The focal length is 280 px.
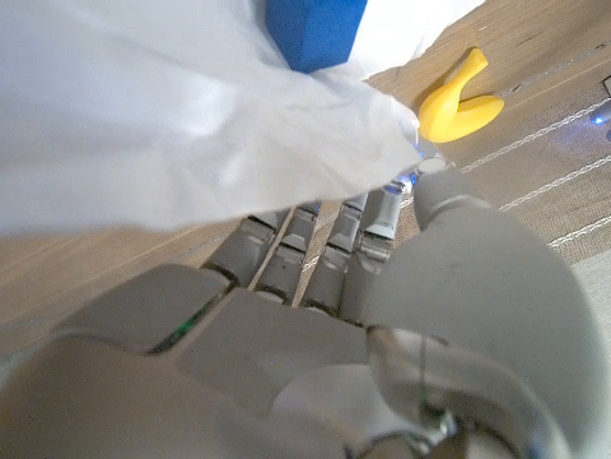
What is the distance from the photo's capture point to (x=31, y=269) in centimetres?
24.9

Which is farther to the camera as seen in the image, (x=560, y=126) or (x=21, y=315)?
(x=560, y=126)

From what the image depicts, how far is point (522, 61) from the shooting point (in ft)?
0.90

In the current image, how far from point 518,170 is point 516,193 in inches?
1.80

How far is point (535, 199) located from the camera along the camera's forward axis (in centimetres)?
54.0

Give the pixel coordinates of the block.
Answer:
[316,29]

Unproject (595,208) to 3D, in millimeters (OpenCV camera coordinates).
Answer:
(580, -39, 504)

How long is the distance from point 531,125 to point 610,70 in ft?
0.48

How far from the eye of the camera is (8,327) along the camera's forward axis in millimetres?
365

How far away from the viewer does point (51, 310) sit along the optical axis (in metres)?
0.37

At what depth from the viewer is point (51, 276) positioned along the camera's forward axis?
0.911ft

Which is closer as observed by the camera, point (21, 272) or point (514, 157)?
point (21, 272)

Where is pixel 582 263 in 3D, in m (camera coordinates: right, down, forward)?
(0.557, 0.062, 0.506)

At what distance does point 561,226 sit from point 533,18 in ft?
1.60

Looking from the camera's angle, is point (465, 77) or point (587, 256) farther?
point (587, 256)

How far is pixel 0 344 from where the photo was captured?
41.9 cm

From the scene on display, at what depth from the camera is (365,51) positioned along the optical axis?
157 millimetres

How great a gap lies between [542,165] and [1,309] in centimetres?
83.6
